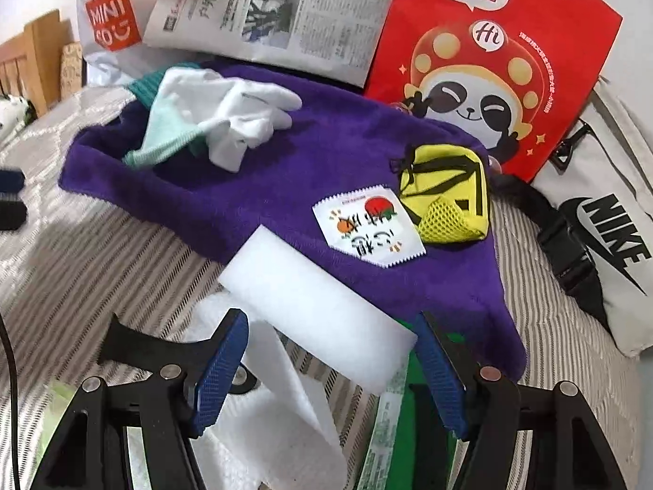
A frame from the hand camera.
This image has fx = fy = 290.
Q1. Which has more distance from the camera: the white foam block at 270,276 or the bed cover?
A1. The bed cover.

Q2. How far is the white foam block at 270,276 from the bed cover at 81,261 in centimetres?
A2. 15.0 cm.

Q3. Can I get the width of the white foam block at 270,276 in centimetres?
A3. 3.1 cm.

